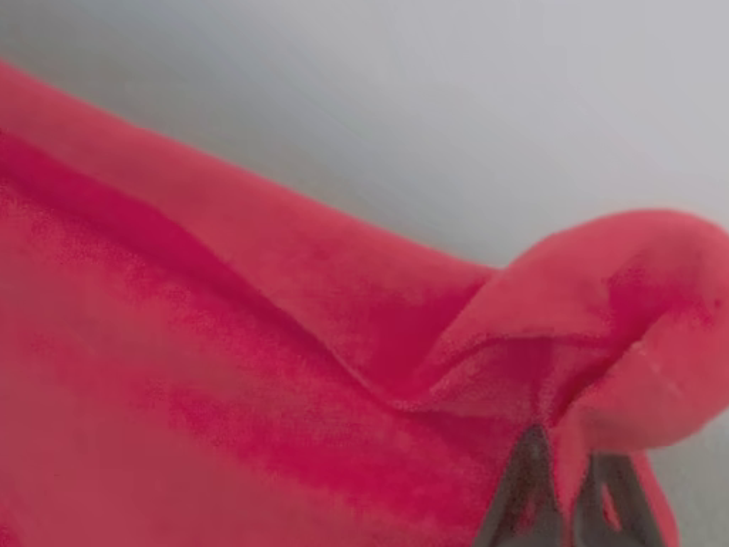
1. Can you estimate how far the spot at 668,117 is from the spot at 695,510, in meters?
0.225
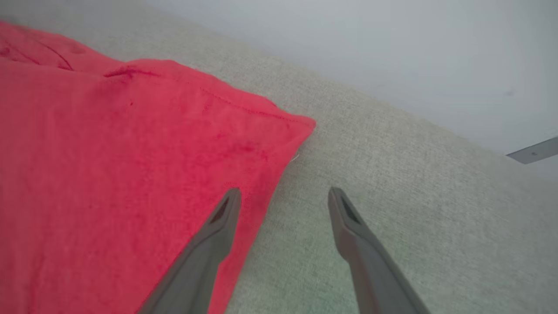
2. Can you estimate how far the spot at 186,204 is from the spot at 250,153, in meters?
0.066
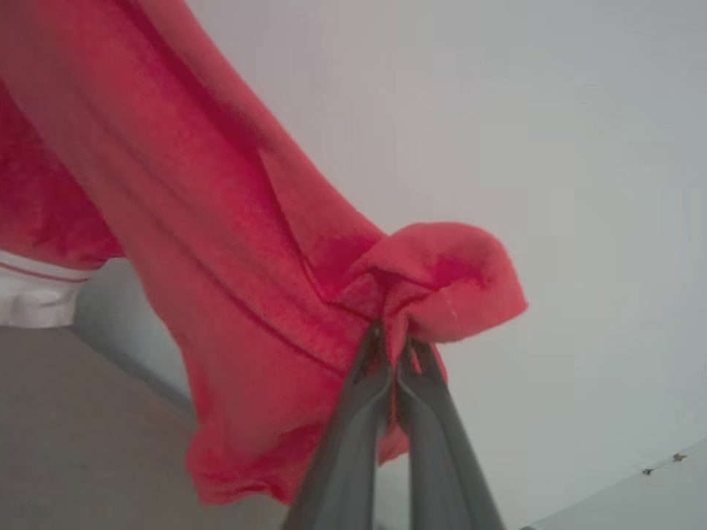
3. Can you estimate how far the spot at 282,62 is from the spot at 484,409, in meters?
0.338
